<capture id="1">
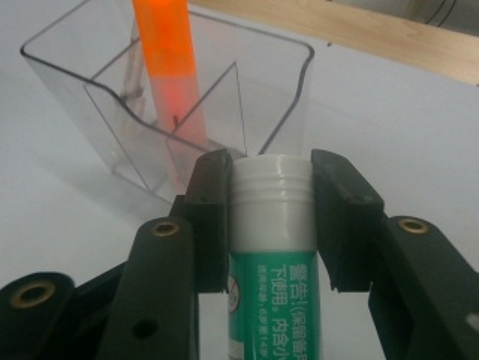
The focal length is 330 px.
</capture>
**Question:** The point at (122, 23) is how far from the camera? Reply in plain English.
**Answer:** 18.7 cm, roughly.

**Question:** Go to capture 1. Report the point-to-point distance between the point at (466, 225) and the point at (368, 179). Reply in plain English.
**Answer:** approx 6.4 cm

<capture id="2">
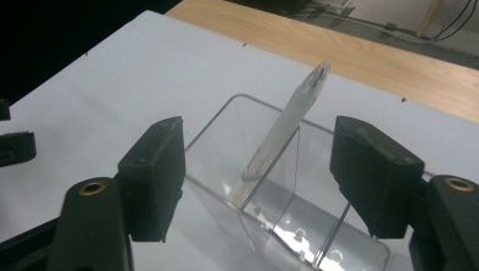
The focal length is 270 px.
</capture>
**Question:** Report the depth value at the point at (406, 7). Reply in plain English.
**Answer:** Looks like 149.7 cm.

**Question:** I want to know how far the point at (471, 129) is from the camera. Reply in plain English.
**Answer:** 24.0 cm, roughly.

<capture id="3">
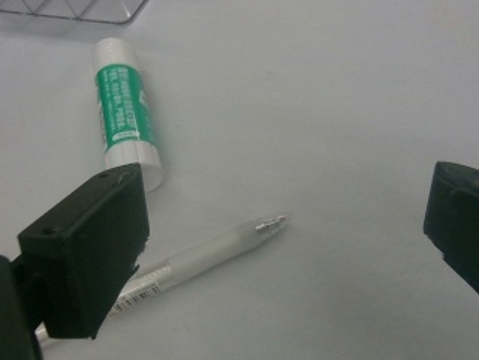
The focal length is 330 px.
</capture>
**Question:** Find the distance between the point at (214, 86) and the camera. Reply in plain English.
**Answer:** Its depth is about 20.0 cm.

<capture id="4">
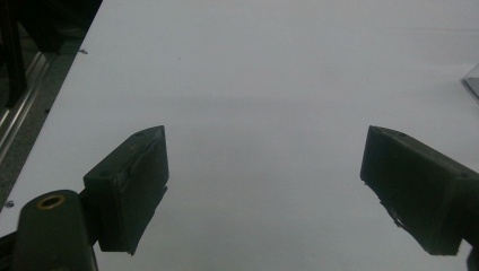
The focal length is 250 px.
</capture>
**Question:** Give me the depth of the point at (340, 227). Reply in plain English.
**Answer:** I'd say 13.4 cm.

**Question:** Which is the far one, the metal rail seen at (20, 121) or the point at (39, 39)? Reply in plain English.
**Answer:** I think the point at (39, 39).

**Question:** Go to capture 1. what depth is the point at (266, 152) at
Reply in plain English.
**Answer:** Its depth is about 13.0 cm.

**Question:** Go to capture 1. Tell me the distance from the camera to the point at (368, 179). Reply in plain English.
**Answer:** About 21.9 cm.

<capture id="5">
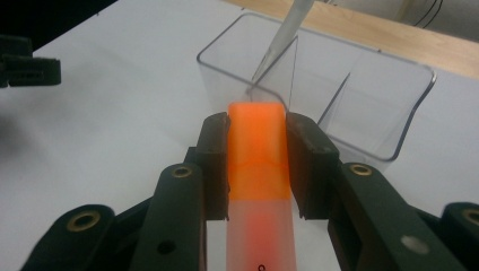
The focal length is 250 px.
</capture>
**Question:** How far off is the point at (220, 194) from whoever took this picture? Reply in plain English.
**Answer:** Maybe 7.8 cm.

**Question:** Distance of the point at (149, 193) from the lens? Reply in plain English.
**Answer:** It's 21.6 cm away.

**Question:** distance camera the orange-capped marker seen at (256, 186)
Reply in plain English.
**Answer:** I'd estimate 8.6 cm.

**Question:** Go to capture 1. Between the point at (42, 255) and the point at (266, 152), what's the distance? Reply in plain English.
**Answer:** I'd say 16.6 cm.

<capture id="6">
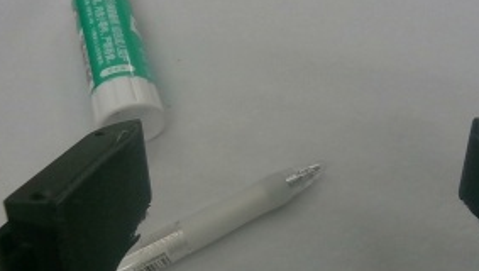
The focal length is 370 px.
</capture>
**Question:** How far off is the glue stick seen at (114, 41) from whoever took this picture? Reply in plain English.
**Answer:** Somewhere near 15.1 cm.

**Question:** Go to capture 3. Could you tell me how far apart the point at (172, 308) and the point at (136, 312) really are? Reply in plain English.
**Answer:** About 1.5 cm.

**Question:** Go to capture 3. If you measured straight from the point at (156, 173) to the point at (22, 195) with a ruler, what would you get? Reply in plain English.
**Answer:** About 7.8 cm, straight-line.

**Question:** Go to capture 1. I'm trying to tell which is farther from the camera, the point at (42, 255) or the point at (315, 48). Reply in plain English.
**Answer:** Farther: the point at (315, 48)

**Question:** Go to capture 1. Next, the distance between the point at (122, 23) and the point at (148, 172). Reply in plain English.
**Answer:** Straight line: 8.6 cm.

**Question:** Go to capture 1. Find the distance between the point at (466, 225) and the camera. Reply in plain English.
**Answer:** 19.7 cm or so.

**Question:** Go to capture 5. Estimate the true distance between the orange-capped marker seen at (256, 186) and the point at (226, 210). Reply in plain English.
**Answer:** I get 1.3 cm.

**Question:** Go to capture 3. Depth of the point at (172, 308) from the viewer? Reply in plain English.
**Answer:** Estimated at 13.8 cm.

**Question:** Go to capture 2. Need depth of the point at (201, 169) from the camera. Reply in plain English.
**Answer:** Depth: 15.6 cm.

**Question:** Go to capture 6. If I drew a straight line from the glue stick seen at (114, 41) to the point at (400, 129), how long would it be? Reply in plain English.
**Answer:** approx 11.9 cm

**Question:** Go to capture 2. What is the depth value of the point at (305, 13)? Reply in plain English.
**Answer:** It's roughly 156.0 cm from the lens.

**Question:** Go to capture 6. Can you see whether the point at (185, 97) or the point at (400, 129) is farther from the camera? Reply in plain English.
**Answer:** That's the point at (185, 97).

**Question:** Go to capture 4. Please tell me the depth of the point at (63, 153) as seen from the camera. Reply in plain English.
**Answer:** I'd say 14.6 cm.

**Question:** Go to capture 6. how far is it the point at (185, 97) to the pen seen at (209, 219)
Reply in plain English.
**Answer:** Roughly 5.9 cm in a straight line.

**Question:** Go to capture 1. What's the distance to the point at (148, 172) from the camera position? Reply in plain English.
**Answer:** 19.0 cm.

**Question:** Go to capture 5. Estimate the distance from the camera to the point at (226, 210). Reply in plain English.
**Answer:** Maybe 8.1 cm.

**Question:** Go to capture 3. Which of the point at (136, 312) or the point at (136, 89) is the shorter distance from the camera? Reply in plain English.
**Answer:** It's the point at (136, 312).

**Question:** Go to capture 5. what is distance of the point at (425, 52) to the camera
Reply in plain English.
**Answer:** Its depth is about 31.5 cm.

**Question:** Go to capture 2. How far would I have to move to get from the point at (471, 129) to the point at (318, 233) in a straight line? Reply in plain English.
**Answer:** That's roughly 17.4 cm.

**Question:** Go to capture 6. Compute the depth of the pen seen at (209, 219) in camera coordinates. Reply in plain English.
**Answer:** Maybe 12.7 cm.

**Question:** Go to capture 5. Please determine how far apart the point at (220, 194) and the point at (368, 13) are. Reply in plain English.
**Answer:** My estimate is 182.0 cm.

